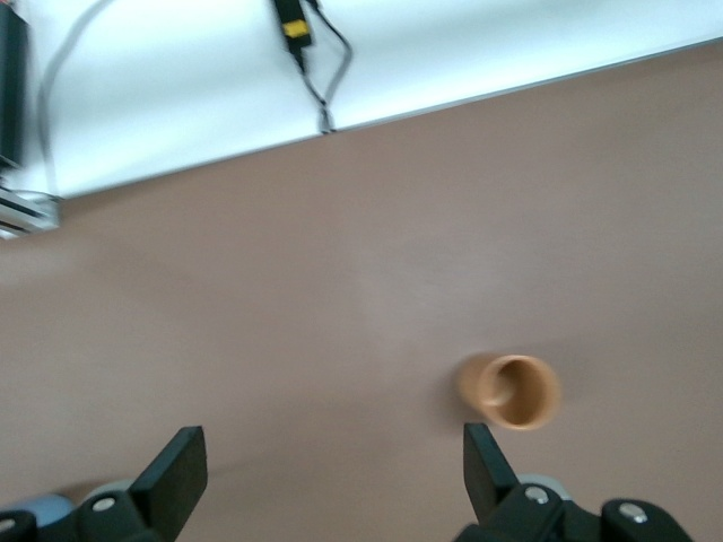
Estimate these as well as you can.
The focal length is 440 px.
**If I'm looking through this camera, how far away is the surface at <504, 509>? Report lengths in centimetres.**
about 10.0 cm

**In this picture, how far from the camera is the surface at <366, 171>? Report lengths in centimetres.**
about 63.4 cm

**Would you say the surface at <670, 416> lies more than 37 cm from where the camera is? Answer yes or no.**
yes

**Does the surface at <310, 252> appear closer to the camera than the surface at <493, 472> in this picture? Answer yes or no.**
no

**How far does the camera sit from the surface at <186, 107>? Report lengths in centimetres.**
about 65.2 cm

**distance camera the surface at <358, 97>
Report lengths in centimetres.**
about 65.1 cm

